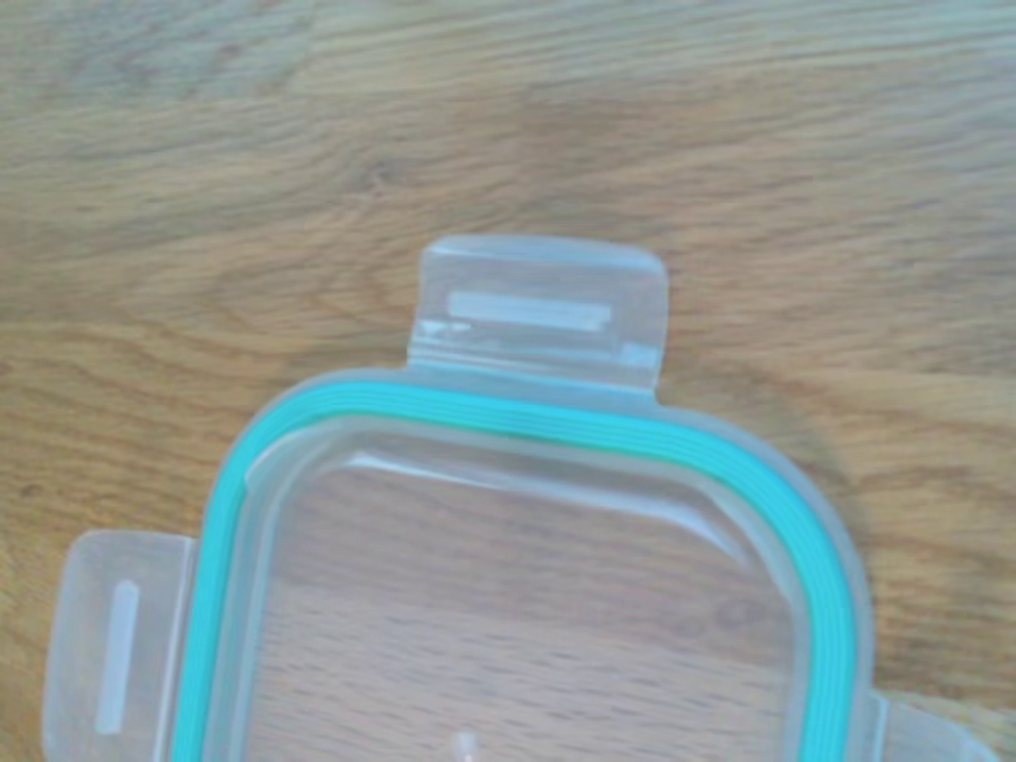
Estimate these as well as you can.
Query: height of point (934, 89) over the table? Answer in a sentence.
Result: Relative to the table, the height of point (934, 89) is 0.0 centimeters.
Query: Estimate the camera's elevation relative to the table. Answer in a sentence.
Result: The camera is 16.2 centimeters above the table.
